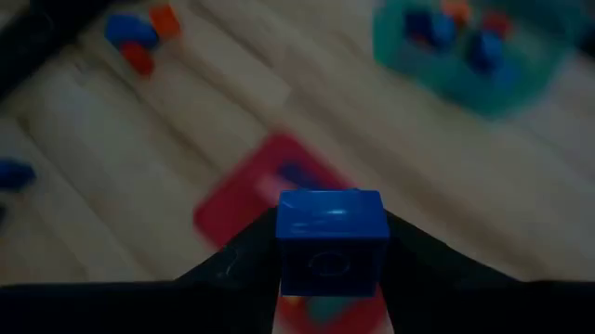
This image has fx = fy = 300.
Q: I'm about to grab the blue block. How wide is it? A rough figure will do.
A: I'd put it at 1 in.
Q: depth of the blue block
A rough figure will do.
A: Close to 3 in.
